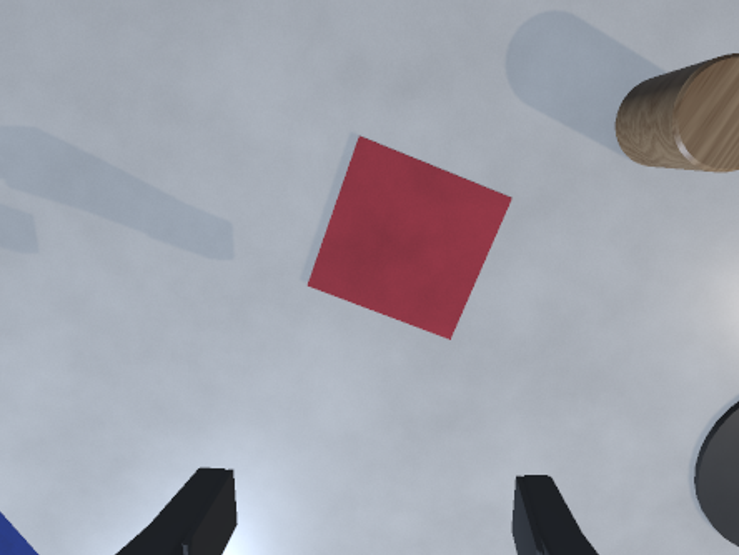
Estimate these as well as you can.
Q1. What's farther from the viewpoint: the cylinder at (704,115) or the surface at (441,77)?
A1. the surface at (441,77)

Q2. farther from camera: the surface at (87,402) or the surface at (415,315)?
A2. the surface at (87,402)

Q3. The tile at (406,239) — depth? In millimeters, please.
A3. around 226 mm

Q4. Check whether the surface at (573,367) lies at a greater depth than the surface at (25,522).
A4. no

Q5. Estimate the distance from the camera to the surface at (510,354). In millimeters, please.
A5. around 238 mm

